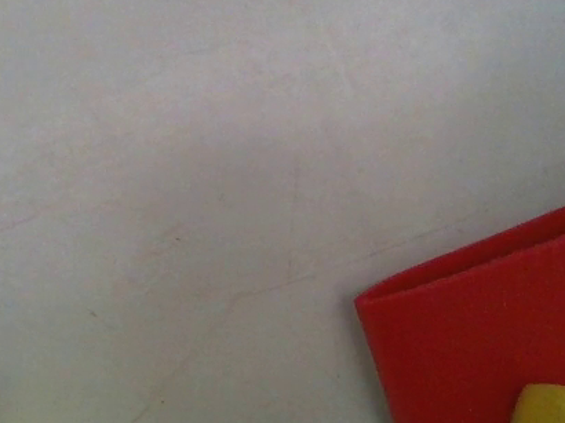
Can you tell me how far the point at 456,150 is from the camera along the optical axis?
0.346ft

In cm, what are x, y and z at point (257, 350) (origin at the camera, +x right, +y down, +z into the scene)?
(-0.5, 2.6, 10.1)

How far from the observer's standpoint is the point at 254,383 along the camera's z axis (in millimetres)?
102

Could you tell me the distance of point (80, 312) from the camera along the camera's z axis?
0.315 ft

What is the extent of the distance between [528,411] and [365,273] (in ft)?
0.11

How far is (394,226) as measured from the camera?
4.11 inches

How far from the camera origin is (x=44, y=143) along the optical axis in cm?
9.4

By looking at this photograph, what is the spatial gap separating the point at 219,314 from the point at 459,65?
2.55 inches

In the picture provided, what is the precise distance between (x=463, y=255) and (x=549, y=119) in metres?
0.03

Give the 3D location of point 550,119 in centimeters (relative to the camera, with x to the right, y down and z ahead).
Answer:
(5.1, -1.8, 10.8)

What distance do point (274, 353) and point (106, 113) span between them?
5.4 centimetres

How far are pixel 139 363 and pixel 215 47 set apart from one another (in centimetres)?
5.9

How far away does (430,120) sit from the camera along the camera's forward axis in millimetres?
104

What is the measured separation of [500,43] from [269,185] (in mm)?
52

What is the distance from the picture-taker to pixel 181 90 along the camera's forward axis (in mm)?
97

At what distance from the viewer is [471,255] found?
4.12 inches

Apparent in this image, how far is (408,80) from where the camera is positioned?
0.10 metres

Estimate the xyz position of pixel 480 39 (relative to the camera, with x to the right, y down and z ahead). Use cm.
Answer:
(3.7, -3.2, 10.5)
